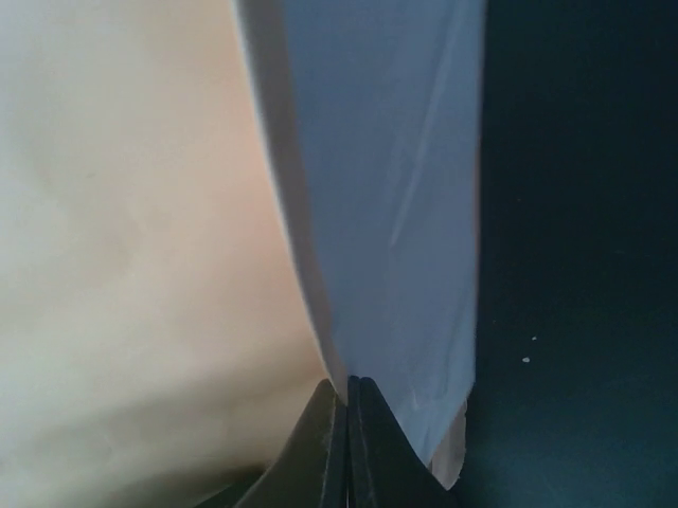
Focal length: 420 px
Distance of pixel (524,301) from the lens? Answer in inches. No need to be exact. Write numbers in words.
thirteen inches

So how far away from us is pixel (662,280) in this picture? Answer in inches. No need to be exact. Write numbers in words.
eleven inches

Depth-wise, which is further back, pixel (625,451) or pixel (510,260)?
pixel (510,260)

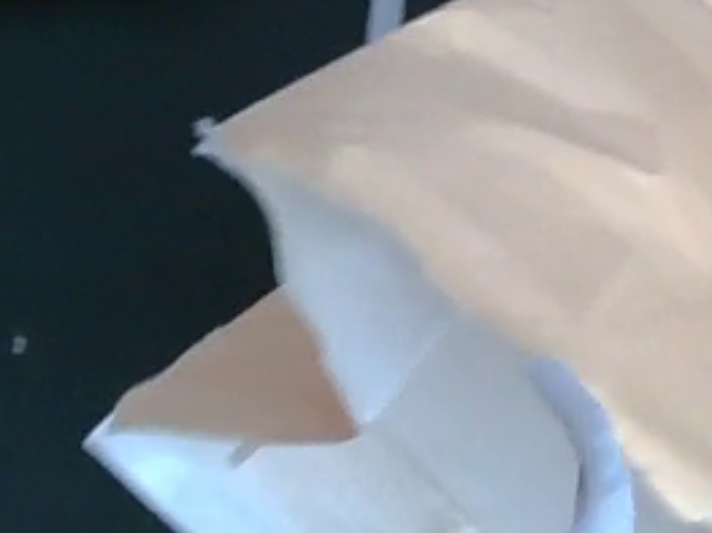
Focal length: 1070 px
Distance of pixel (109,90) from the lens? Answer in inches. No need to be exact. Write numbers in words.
fifteen inches

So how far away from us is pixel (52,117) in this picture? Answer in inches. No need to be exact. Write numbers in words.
fifteen inches

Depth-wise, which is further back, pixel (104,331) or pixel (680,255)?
pixel (104,331)

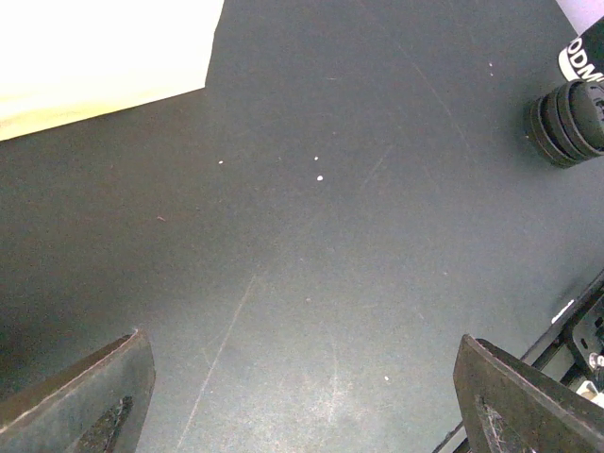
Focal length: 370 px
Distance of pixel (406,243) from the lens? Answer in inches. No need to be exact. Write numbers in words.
twelve inches

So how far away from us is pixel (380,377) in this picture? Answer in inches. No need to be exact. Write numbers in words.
eleven inches

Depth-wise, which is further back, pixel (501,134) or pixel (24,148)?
pixel (501,134)

